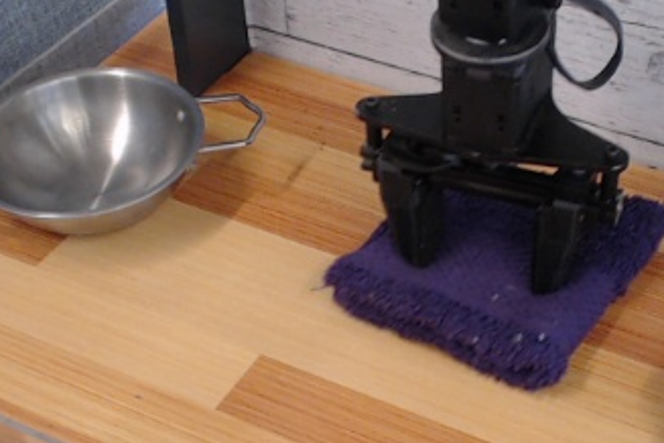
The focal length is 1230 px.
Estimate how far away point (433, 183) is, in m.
0.47
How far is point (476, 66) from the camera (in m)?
0.40
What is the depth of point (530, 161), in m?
0.44
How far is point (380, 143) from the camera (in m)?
0.47
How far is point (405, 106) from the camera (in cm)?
45.8
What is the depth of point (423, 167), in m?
0.46
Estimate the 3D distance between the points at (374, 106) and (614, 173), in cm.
9.3
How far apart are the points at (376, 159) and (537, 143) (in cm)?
6.5
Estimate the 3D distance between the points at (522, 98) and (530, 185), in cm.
4.3
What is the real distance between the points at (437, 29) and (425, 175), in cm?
6.9
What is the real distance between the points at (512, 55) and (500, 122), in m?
0.03
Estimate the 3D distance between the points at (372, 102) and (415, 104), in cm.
1.6
